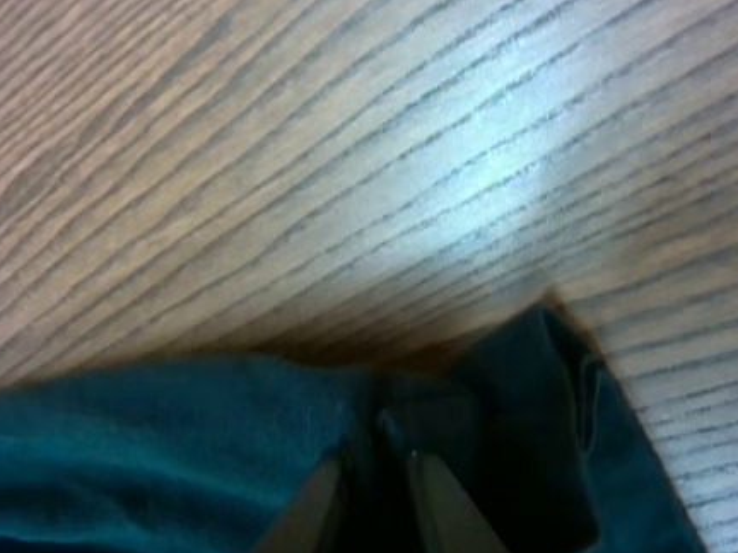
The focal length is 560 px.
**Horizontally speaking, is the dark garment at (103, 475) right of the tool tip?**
No.

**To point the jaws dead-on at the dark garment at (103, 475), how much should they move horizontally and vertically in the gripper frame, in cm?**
11.2 cm left and 9.6 cm down.

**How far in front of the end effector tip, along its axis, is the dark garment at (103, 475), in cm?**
Around 9.7 cm.

